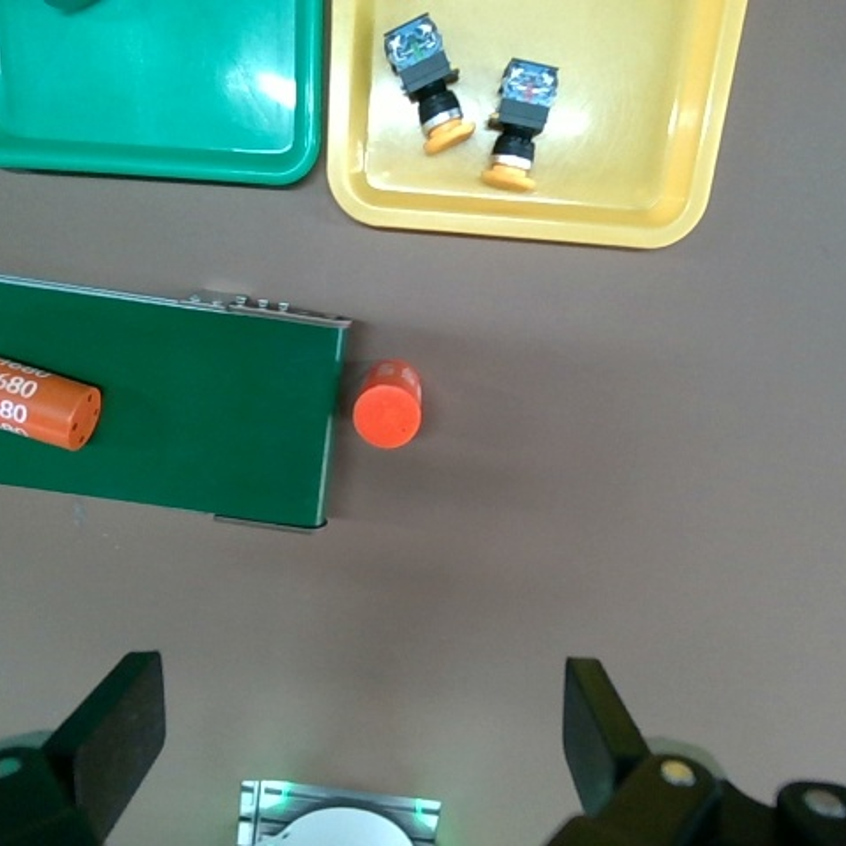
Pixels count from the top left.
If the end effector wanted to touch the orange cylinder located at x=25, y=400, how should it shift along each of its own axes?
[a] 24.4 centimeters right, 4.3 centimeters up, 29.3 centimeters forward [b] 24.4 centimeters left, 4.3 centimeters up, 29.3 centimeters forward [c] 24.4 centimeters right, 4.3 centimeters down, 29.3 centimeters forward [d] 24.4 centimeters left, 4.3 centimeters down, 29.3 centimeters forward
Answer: b
